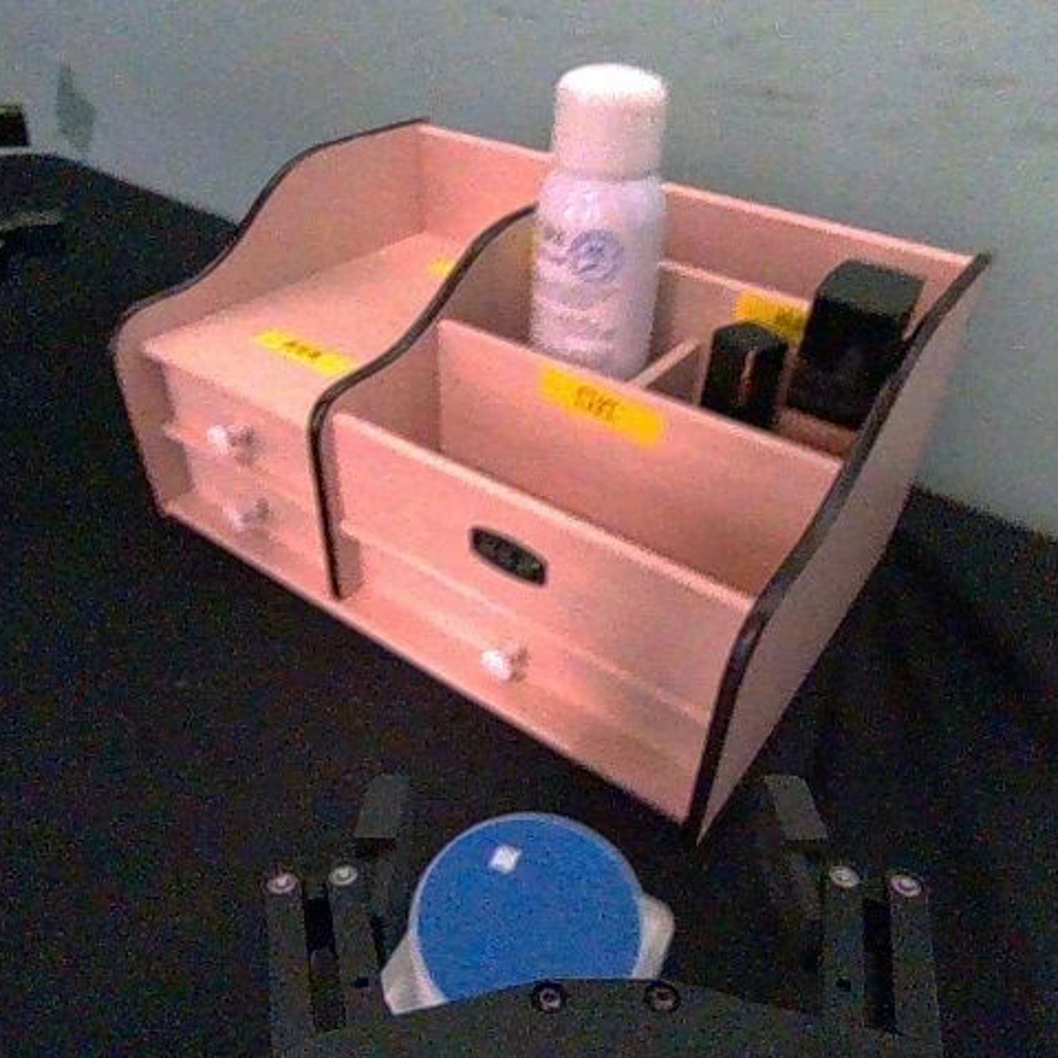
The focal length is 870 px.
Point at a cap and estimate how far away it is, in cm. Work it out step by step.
Position in the image: (611, 104)
Opposite edges: (606, 177), (613, 65)
Size in pixels = sqrt((613 - 606)**2 + (177 - 65)**2) = 112 px
Actual size ~ 3.5 cm
Distance = focal length * actual size / size in pixels = 870 * 3.5 / 112 = 27.2 cm
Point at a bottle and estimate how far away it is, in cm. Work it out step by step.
Position in the image: (602, 197)
Opposite edges: (587, 364), (614, 65)
Size in pixels = sqrt((614 - 587)**2 + (364 - 65)**2) = 300 px
Actual size ~ 9.5 cm
Distance = focal length * actual size / size in pixels = 870 * 9.5 / 300 = 27.6 cm
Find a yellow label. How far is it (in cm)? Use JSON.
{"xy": [567, 391], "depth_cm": 30.6}
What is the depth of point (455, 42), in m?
0.494
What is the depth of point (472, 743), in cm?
30.4
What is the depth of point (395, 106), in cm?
54.4
